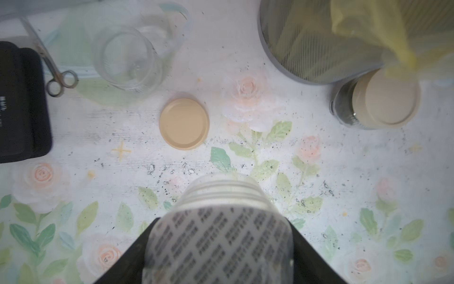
If you push the closed jar near [383, 100] toward the centre of the photo, on which side of it are you, right or left?
right
Sideways bump of the closed jar near [383, 100] with the gripper: leading edge is left or right, camera view?
right
Is the loose tan lid near [183, 124] inside a full-height crop that spans from the image's right edge to the gripper?
no
